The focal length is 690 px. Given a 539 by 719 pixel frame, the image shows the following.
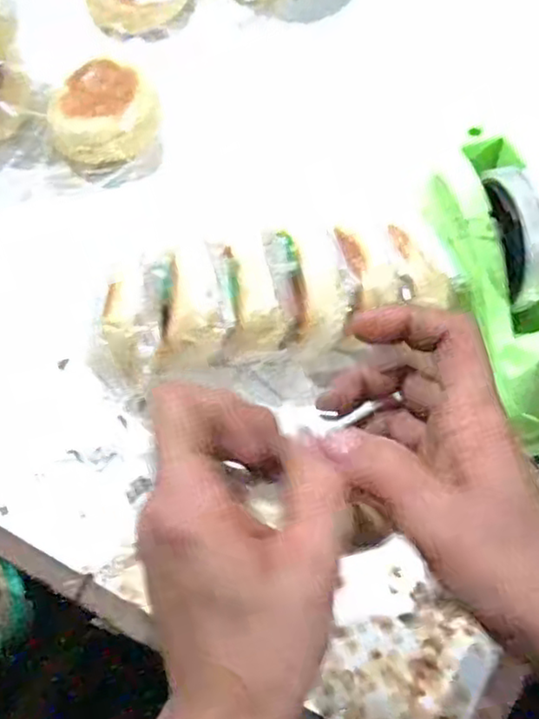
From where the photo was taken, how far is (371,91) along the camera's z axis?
1.990ft

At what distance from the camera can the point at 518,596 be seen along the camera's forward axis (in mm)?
232

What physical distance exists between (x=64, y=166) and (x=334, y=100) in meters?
0.226

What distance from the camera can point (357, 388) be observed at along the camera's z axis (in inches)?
12.17

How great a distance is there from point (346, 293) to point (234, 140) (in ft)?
0.657

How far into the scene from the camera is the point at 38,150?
0.555m

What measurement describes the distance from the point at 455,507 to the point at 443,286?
0.228 meters

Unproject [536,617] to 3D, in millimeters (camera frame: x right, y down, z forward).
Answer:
(91, 89, 232)

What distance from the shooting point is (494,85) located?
615 mm

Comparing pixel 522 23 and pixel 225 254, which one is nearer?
pixel 225 254

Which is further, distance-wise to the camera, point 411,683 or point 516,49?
point 516,49

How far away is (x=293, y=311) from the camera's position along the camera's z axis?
44.6cm

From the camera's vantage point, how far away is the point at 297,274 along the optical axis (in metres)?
0.449

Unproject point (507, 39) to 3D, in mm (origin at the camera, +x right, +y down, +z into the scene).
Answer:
(201, -268, 634)

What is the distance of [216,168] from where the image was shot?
22.23 inches

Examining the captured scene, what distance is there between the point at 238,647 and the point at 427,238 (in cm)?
30.7

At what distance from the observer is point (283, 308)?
17.49 inches

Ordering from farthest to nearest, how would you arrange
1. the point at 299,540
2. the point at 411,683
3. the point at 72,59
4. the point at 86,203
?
1. the point at 72,59
2. the point at 86,203
3. the point at 411,683
4. the point at 299,540

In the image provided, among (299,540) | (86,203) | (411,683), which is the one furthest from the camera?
(86,203)

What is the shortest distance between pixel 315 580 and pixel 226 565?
3.2 cm

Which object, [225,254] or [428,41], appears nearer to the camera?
[225,254]

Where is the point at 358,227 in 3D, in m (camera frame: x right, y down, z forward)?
(0.056, -0.082, 0.457)
